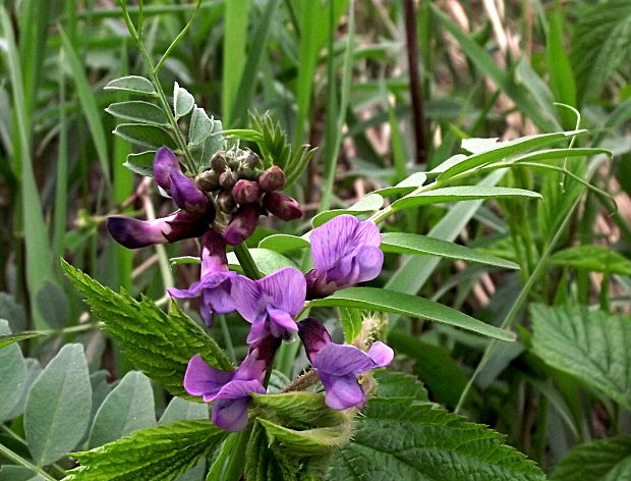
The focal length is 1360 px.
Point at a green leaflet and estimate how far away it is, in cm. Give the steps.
Position in the image: (409, 308)
Edges: (309, 302), (513, 334)
Size in pixels = sqrt((513 - 309)^2 + (334 - 302)^2) = 206 px
Physical size ≈ 2.5 cm
Depth = focal length * physical size / size in pixels = 1360 * 2.5 / 206 = 16.5 cm
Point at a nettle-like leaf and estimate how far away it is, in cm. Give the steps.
Position in the image: (151, 332)
Edges: (63, 265), (224, 369)
Size in pixels = sqrt((224 - 63)^2 + (369 - 265)^2) = 192 px
Physical size ≈ 2.4 cm
Depth = focal length * physical size / size in pixels = 1360 * 2.4 / 192 = 17.0 cm
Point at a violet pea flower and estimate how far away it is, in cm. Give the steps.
Position in the image: (157, 228)
Edges: (110, 232), (212, 220)
Size in pixels = sqrt((212 - 110)^2 + (232 - 220)^2) = 103 px
Physical size ≈ 1.2 cm
Depth = focal length * physical size / size in pixels = 1360 * 1.2 / 103 = 15.8 cm
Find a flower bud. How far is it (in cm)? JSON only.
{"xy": [242, 224], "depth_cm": 16.3}
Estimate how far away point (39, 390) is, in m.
0.203
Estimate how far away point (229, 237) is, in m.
0.161
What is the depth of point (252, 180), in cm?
16.5
